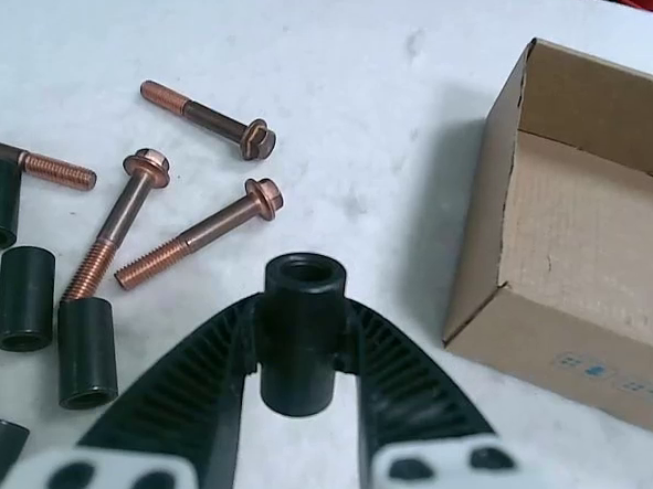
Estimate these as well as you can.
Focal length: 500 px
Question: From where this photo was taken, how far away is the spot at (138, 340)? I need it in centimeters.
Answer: 17.9 cm.

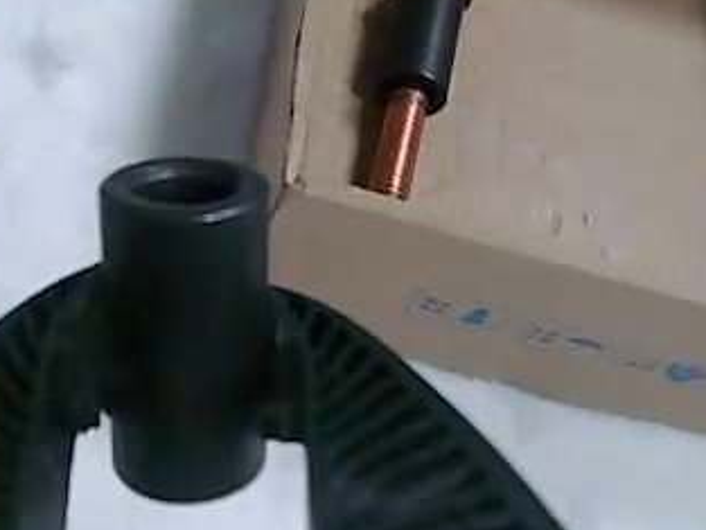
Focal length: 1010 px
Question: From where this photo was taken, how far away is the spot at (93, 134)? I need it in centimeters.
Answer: 22.0 cm.

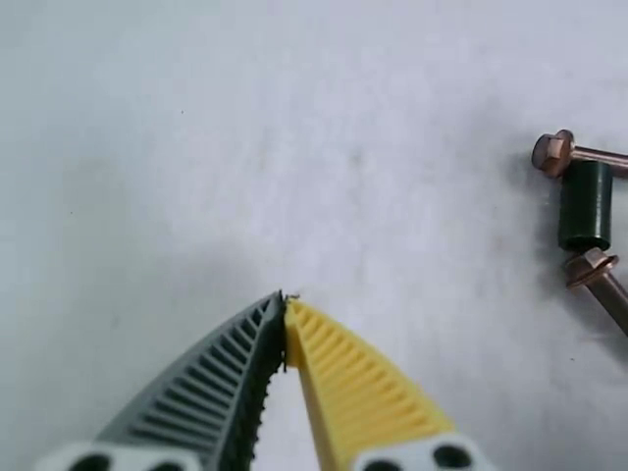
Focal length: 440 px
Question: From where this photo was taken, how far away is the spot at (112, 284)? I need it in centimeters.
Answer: 18.0 cm.

